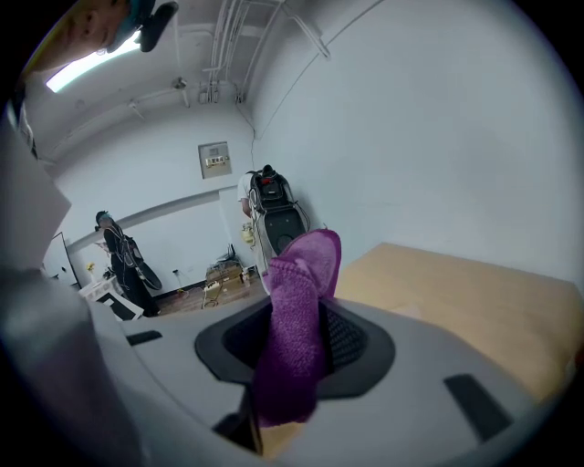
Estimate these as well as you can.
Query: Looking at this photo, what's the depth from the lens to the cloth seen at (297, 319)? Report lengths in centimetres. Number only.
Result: 7.6
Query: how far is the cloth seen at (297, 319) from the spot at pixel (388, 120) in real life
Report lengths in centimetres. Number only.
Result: 81.4
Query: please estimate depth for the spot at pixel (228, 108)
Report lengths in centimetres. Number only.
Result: 189.8
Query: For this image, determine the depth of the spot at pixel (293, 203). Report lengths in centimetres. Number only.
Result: 112.2
